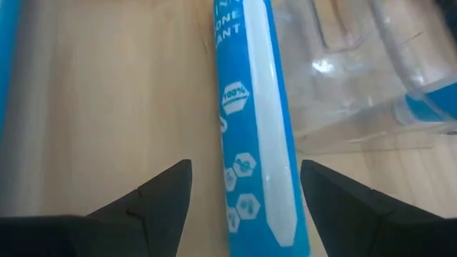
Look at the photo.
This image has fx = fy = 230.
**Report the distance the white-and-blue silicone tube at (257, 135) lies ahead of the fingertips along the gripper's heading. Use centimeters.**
About 2.6 centimeters.

